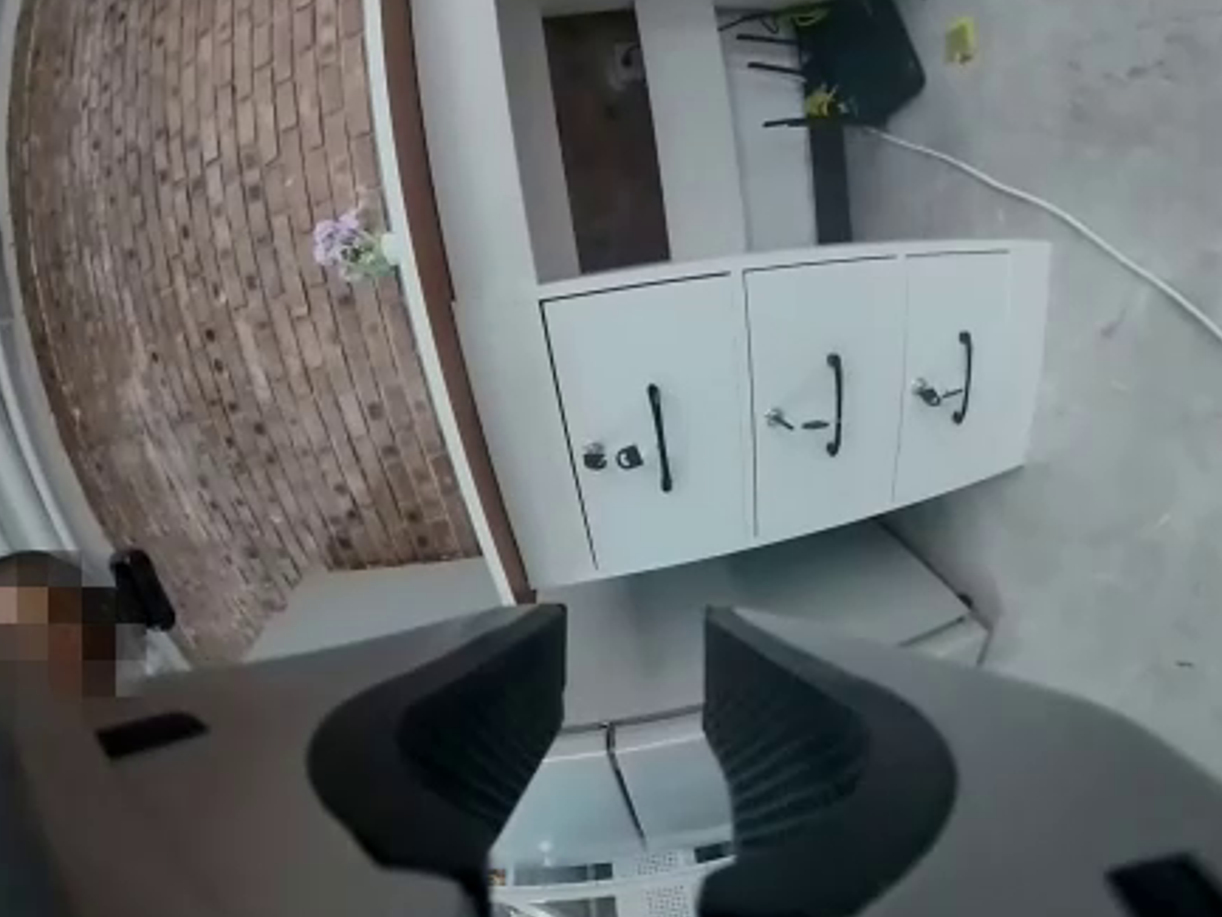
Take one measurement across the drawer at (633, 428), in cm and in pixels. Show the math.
Actual size ≈ 17.2 cm
Endpoints: (572, 439), (744, 409)
Size in pixels = √((744 − 572)² + (439 − 409)²) = 175 px
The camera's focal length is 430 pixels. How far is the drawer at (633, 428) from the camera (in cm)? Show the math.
Distance = focal length × actual size / size in pixels = 430 × 17.2 / 175 = 42.3 cm
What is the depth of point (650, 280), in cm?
37.3
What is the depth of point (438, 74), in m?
0.30
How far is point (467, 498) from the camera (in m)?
0.35
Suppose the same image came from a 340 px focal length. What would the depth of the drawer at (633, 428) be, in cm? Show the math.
Distance = focal length × actual size / size in pixels = 340 × 17.2 / 175 = 33.4 cm
